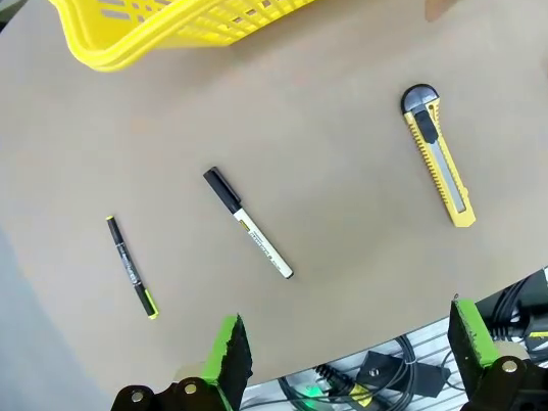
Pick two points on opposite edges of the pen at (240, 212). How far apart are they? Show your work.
Real size ≈ 13.6 cm
Endpoints: (209, 171), (290, 277)
Size in pixels = √((290 − 209)² + (277 − 171)²) = 133 px
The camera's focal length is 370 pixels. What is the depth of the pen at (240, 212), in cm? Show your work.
Distance = focal length × real size ÷ size in pixels = 370 × 13.6 ÷ 133 = 37.8 cm
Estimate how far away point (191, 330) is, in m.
0.41
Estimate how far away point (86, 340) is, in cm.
43.6
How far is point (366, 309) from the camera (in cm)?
38.7
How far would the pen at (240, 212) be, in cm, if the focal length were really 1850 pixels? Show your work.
Distance = focal length × real size ÷ size in pixels = 1850 × 13.6 ÷ 133 = 189.2 cm
